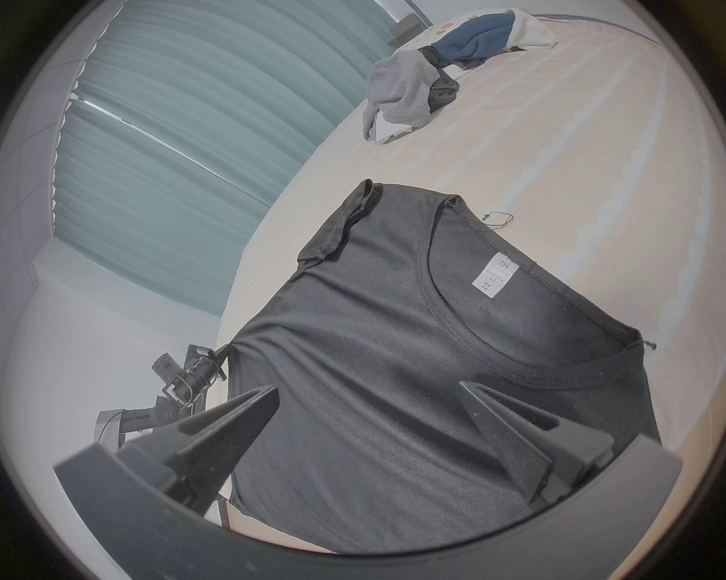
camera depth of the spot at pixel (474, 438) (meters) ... 0.09
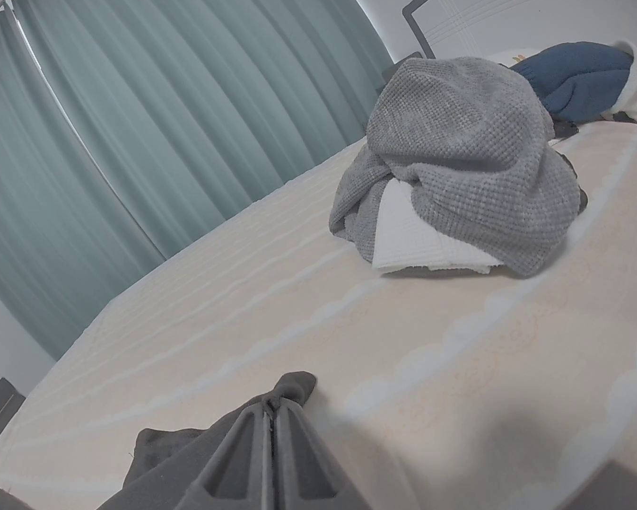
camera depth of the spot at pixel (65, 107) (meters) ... 0.78
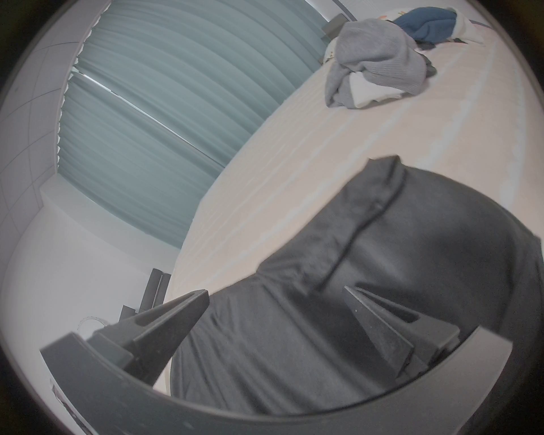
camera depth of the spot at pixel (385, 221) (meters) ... 0.10
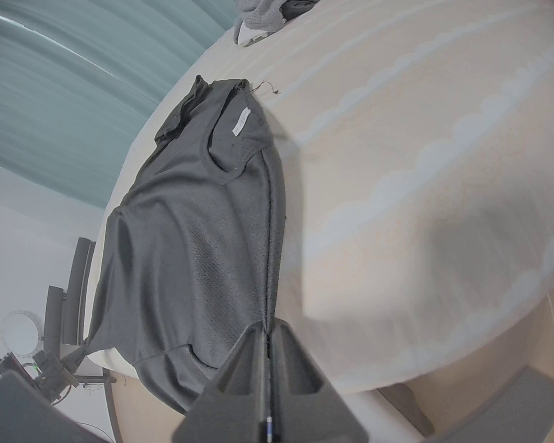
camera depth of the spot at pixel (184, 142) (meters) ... 0.26
